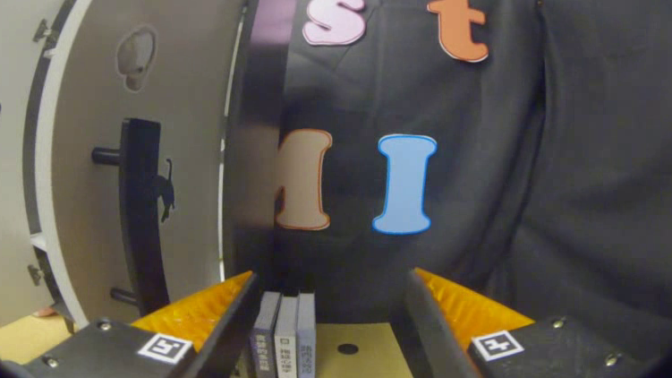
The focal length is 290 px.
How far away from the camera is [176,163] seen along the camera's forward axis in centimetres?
24.7

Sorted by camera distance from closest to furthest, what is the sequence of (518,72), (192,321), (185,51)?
(192,321)
(185,51)
(518,72)

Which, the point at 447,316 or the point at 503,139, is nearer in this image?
the point at 447,316

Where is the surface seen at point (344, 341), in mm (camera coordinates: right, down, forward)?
(29, 547, 786)

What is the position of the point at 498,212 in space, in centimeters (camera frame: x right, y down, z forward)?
(51.2, 9.8, 80.2)

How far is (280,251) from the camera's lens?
828mm

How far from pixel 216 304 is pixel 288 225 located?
2.323 ft

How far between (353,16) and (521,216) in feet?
2.94

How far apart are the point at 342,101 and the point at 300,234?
0.45 m

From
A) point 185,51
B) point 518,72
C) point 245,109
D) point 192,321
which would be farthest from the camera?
point 518,72

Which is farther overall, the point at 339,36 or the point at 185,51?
the point at 339,36

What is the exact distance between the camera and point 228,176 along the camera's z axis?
13.47 inches

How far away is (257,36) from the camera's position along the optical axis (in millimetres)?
343

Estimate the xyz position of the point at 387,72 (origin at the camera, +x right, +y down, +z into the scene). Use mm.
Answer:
(149, -376, 748)

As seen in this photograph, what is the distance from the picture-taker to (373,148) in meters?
0.78

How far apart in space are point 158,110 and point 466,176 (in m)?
0.78

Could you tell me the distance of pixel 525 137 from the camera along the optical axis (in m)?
0.75

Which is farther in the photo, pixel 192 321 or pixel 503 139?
pixel 503 139

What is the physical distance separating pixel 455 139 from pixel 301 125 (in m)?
0.45

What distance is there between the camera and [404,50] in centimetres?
73.3

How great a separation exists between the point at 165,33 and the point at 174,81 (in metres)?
0.05

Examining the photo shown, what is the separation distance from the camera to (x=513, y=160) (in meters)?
0.75

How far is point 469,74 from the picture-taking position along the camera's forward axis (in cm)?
73.0
